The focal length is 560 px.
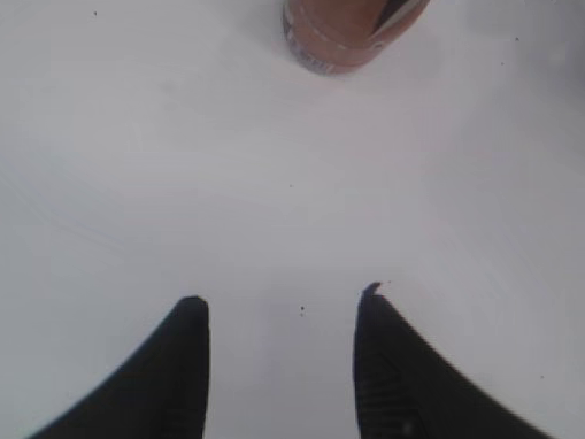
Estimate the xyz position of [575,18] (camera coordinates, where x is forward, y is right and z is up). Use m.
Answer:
(0.329, 0.163, 0.116)

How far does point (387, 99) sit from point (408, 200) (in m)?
0.057

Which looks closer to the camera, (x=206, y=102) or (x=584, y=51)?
(x=206, y=102)

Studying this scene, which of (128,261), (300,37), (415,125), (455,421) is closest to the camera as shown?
(455,421)

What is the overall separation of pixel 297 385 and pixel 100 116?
177 millimetres

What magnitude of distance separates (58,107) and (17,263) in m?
0.082

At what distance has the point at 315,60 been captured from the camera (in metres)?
0.283

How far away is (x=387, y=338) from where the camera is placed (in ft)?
0.326

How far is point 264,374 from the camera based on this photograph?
308mm

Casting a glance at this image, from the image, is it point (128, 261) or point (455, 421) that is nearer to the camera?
point (455, 421)

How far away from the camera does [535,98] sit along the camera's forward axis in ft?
1.072

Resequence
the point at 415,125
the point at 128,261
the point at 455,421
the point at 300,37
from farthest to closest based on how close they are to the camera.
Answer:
the point at 415,125, the point at 128,261, the point at 300,37, the point at 455,421

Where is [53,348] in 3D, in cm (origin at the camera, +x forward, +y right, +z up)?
(29.0, -12.2, -6.6)

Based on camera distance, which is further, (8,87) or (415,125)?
(415,125)

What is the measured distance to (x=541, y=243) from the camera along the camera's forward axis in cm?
33.0

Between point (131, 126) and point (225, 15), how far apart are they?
0.078 meters

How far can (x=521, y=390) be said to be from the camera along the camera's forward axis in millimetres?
332

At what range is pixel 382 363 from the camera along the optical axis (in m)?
0.098

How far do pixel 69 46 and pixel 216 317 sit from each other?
161 millimetres

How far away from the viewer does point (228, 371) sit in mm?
305

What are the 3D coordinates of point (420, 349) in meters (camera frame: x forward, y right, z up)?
(0.096, 0.021, -0.021)

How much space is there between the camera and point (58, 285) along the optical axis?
290 millimetres

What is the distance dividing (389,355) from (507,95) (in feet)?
0.885
